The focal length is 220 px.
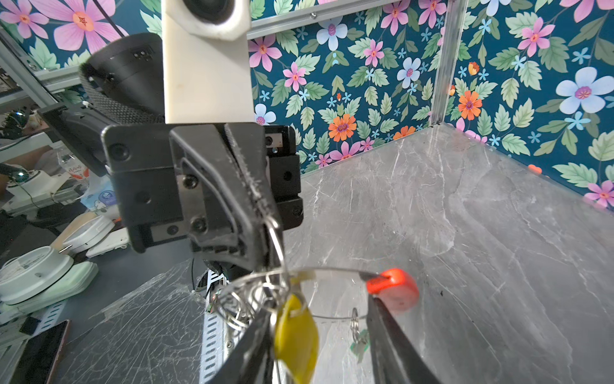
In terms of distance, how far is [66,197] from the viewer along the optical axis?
2.824 ft

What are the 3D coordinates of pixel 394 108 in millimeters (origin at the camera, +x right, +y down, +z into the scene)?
(260, -255, 773)

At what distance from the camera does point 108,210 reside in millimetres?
652

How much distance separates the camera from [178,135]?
10.0cm

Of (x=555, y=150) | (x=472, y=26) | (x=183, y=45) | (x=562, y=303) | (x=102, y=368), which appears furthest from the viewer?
(x=472, y=26)

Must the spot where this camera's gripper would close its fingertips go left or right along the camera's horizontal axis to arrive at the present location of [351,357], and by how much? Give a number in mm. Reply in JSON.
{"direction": "right", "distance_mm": 48}

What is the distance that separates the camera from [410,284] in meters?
0.104

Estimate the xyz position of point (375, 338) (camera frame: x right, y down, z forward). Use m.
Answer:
(0.017, 0.046, 0.069)

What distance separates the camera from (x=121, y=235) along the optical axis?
595mm

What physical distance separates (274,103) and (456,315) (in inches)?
24.43

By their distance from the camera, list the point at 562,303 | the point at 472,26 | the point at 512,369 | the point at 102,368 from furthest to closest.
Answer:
the point at 472,26 → the point at 102,368 → the point at 562,303 → the point at 512,369

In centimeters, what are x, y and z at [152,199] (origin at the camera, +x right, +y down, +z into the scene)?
(-9.1, 0.7, 11.5)

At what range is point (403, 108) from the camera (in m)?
0.782

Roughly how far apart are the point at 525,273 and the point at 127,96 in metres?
0.597

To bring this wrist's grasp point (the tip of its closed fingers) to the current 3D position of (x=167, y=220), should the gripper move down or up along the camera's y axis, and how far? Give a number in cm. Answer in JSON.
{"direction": "up", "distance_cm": 3.2}

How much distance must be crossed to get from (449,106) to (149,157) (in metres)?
0.902

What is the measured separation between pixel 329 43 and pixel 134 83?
54.3 centimetres

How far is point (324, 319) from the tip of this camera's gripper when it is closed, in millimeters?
346

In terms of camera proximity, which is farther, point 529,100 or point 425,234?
point 529,100

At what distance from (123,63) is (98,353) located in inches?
21.13

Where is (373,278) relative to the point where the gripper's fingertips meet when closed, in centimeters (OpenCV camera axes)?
(2.6, -0.7, 1.2)

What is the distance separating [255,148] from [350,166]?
60.5 cm

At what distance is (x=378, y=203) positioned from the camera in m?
0.565

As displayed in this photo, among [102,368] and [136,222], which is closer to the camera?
[136,222]

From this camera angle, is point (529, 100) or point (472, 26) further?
point (472, 26)

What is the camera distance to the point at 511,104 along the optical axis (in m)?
0.583

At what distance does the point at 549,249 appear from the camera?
0.411 meters
